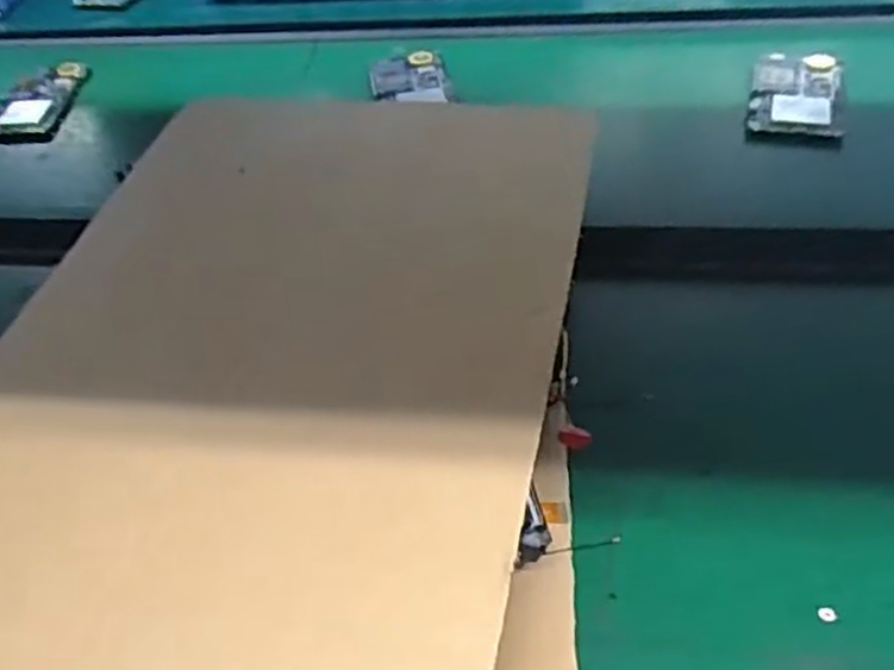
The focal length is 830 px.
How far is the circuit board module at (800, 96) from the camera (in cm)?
63.8
